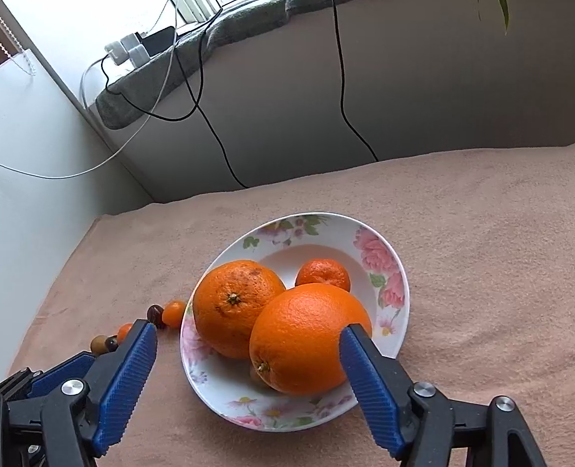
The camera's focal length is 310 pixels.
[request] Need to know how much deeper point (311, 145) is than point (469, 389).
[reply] Around 32.0 centimetres, I think.
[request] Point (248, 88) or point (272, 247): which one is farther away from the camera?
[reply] My answer is point (248, 88).
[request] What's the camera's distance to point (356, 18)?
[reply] Looks like 31.4 centimetres.
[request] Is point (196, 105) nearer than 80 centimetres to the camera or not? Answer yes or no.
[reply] yes
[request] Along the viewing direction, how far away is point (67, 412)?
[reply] Estimated at 5.2 centimetres.
